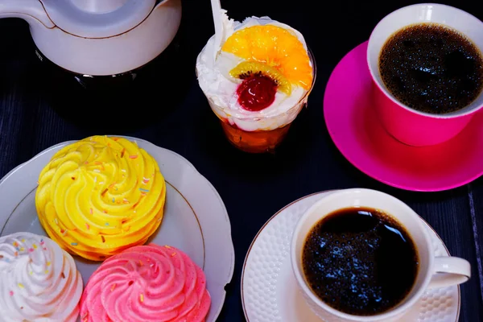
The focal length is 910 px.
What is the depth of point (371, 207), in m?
0.532
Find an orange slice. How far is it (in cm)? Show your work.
Pixel: (273, 51)
Edges: (233, 33), (311, 70)
Apparent span = √((311 - 233)² + (70 - 33)²) = 86 px
True span ≈ 5.6 cm
Depth = focal length × true span / apparent span = 910 × 5.6 / 86 = 59.3 cm
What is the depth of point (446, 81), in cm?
58.5
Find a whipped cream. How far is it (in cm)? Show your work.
Pixel: (227, 86)
Edges: (209, 39), (278, 126)
Apparent span = √((278 - 209)² + (126 - 39)²) = 111 px
True span ≈ 7.2 cm
Depth = focal length × true span / apparent span = 910 × 7.2 / 111 = 59.0 cm
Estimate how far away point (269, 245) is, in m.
0.564
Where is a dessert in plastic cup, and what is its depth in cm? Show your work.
Pixel: (256, 80)
Edges: (253, 151), (261, 18)
Apparent span = √((261 - 253)² + (151 - 18)²) = 133 px
True span ≈ 8.7 cm
Depth = focal length × true span / apparent span = 910 × 8.7 / 133 = 59.5 cm
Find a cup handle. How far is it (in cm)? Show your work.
Pixel: (449, 272)
Edges: (431, 279), (469, 265)
Apparent span = √((469 - 431)² + (279 - 265)²) = 40 px
True span ≈ 2.3 cm
Depth = focal length × true span / apparent span = 910 × 2.3 / 40 = 52.3 cm
